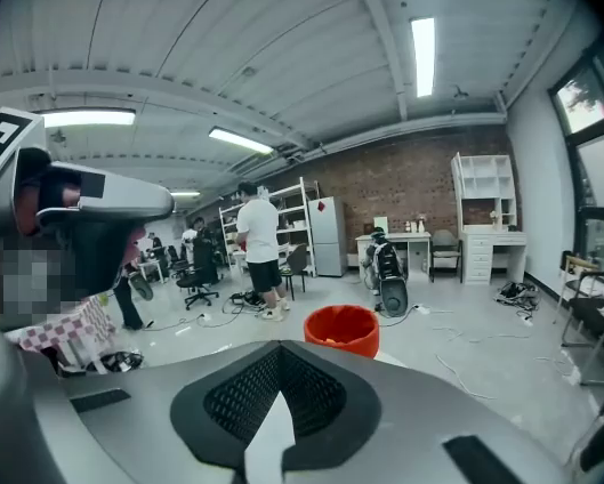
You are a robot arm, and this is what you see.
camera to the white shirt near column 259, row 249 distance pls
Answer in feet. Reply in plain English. It's roughly 5.5 feet from the lens.
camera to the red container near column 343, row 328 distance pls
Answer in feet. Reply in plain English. It's roughly 1.5 feet from the lens.
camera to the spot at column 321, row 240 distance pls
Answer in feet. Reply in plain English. It's roughly 10.1 feet from the lens.
